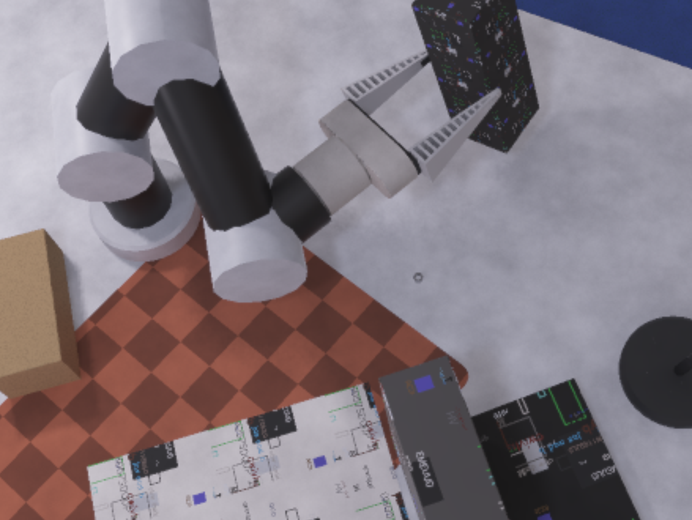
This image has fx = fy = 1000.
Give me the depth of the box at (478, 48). About 37.1 inches.
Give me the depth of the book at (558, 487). About 38.0 inches.
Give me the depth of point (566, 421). About 39.0 inches.
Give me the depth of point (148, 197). About 42.4 inches.
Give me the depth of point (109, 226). About 44.2 inches.
